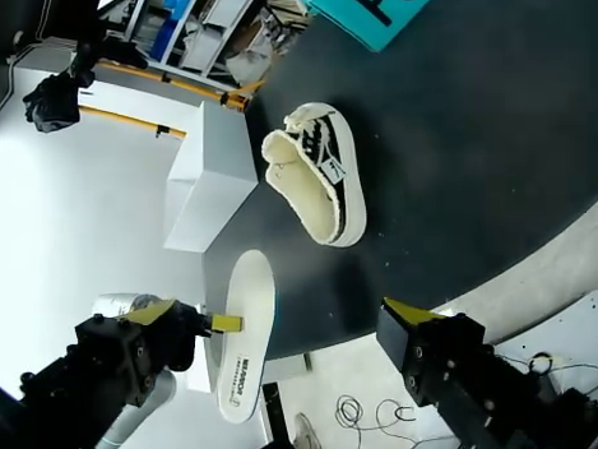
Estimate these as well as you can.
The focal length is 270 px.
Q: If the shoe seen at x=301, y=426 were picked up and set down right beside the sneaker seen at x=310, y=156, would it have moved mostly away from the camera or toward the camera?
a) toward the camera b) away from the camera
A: a
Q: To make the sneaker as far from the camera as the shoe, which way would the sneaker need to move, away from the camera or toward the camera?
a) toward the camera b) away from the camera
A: b
